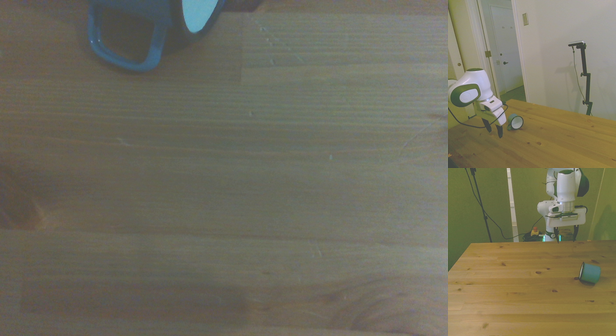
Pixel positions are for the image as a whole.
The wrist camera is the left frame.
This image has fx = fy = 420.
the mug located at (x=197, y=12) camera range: 0.239 m
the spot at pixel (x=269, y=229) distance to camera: 0.250 m
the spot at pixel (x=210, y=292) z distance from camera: 0.247 m
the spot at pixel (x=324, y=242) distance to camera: 0.247 m
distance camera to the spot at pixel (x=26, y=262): 0.254 m
